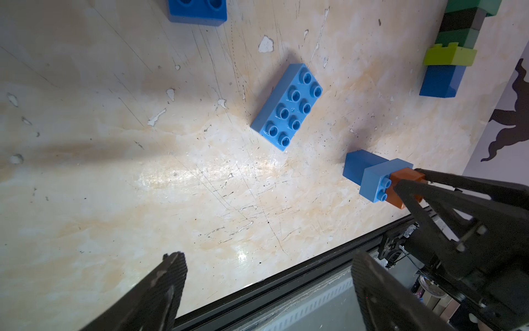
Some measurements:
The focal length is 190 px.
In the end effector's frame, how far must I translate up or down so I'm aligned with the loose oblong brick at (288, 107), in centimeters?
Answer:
up by 5.4 cm
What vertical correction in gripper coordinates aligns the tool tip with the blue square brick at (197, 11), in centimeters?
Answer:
up by 11.0 cm
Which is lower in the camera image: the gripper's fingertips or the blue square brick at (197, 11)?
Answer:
the gripper's fingertips
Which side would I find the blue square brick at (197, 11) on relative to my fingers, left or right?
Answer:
left
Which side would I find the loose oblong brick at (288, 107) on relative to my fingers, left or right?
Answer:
right
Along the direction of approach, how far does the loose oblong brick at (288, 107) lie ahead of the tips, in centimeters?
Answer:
9.2 cm
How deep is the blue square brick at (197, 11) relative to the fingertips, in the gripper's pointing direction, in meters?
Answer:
0.065 m
